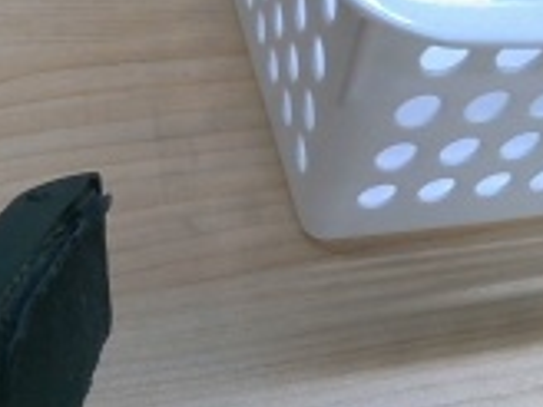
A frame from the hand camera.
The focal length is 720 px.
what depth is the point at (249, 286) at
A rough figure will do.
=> The estimated depth of the point at (249, 286) from the camera is 7 inches.
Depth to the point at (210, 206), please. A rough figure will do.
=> By my estimate, the point at (210, 206) is 7 inches from the camera.
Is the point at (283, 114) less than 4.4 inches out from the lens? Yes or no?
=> no
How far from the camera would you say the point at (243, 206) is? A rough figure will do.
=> The range from the camera to the point at (243, 206) is 7 inches.
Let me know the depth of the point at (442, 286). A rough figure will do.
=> The distance from the camera to the point at (442, 286) is 7 inches.
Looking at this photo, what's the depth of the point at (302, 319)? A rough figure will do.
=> From the lens, the point at (302, 319) is about 7 inches away.
